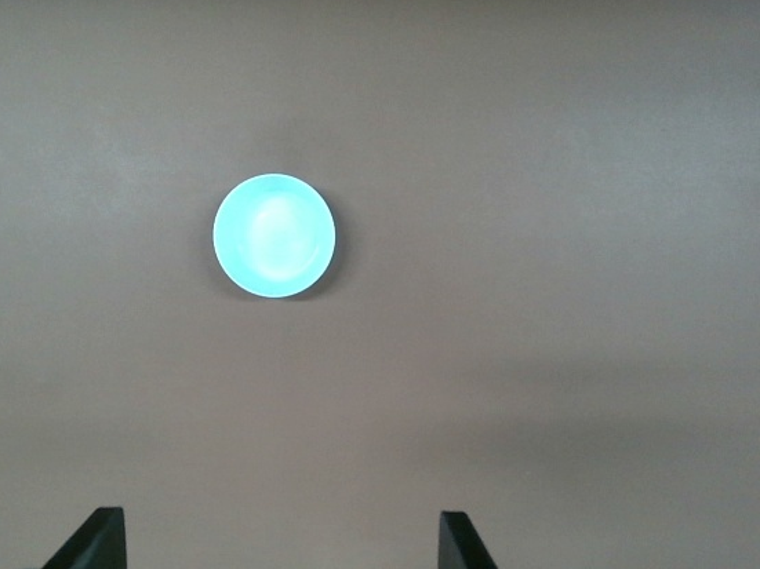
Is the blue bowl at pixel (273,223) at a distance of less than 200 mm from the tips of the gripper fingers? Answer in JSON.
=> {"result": false}
